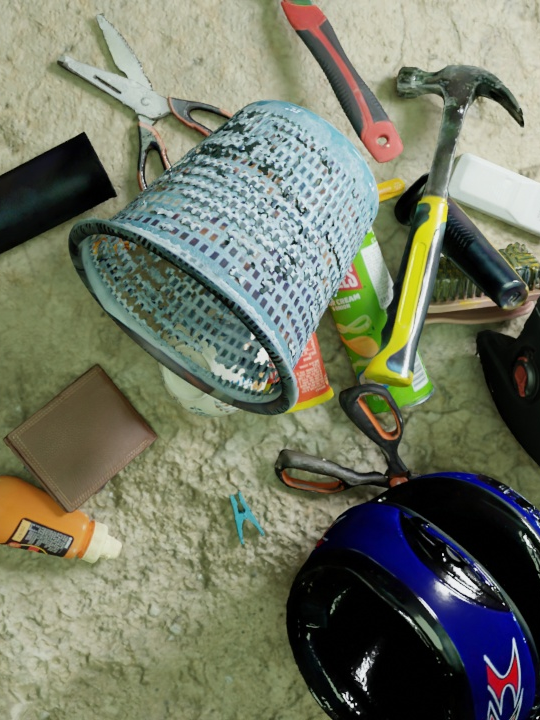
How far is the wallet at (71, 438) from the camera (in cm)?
91.1
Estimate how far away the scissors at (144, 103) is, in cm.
90.4
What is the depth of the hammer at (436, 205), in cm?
85.6
